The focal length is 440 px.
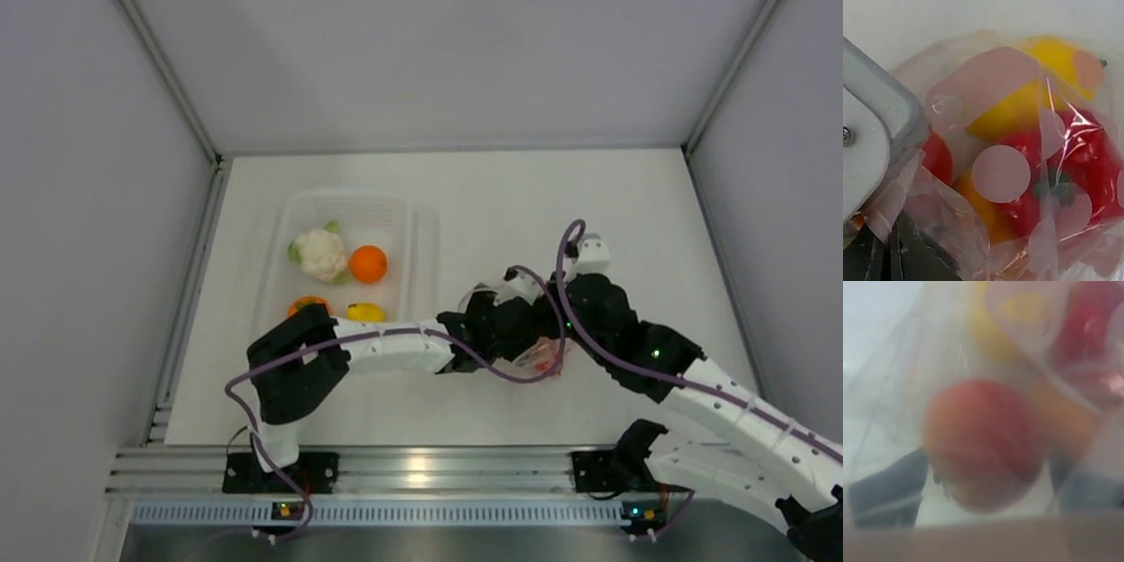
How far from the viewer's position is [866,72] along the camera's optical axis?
115 mm

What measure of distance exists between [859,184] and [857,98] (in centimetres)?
2.3

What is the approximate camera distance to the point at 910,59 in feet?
1.118

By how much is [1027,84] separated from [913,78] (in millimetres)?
101

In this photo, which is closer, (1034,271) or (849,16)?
(1034,271)

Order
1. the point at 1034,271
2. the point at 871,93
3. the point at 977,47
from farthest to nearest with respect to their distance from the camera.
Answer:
the point at 977,47 > the point at 1034,271 > the point at 871,93

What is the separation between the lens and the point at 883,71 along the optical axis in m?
0.118

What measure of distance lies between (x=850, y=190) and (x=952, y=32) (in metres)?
0.253

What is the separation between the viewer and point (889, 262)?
96 millimetres

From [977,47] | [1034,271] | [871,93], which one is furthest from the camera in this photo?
[977,47]

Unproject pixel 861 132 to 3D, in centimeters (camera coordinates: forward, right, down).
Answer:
(11.1, -3.2, -0.2)

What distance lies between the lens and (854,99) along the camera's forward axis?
0.368 feet

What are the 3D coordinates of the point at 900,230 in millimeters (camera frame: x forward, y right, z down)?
(119, -23, 25)

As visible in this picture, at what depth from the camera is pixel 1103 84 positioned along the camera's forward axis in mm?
327

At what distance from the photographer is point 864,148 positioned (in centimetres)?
11.1

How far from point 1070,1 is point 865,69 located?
258 mm

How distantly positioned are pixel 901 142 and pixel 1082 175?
168 mm

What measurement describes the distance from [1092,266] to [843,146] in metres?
0.214

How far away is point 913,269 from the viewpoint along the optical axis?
9.2 centimetres

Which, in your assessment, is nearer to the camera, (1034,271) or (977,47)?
(1034,271)

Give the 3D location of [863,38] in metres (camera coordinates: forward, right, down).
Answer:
(0.349, -0.098, -0.084)

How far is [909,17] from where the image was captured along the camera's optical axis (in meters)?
0.349

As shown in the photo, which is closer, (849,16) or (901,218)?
(901,218)
